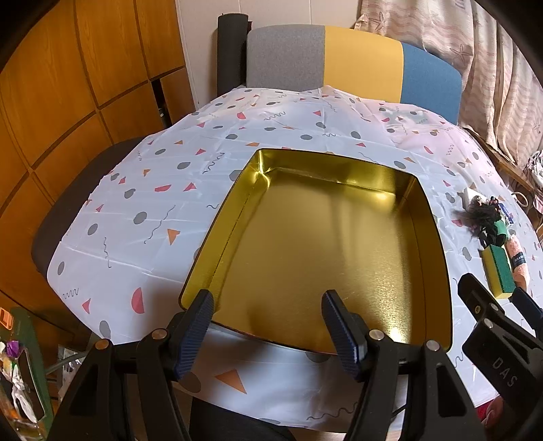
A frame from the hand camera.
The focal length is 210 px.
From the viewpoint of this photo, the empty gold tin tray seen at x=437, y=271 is 19.0 cm away.
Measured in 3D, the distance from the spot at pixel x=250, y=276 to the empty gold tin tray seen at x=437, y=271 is 23.6 cm.
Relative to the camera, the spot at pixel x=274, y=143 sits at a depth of 43.0 cm.
